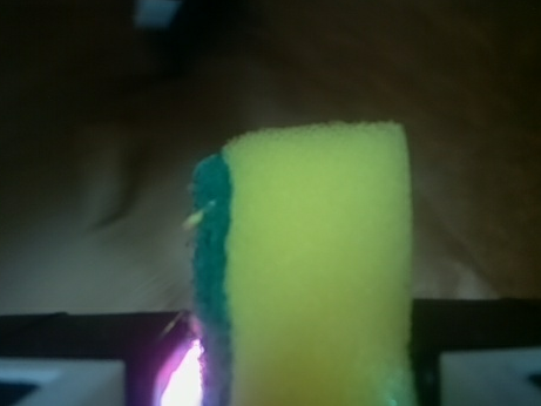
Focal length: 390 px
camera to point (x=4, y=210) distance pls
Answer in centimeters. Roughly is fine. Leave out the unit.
12
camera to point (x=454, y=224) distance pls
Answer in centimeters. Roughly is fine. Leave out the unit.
14
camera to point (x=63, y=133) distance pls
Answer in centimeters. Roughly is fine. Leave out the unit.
12
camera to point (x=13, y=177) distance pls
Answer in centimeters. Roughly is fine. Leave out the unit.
12
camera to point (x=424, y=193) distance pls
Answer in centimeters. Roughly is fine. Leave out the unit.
14
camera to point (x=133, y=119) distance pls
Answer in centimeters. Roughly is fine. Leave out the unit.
13
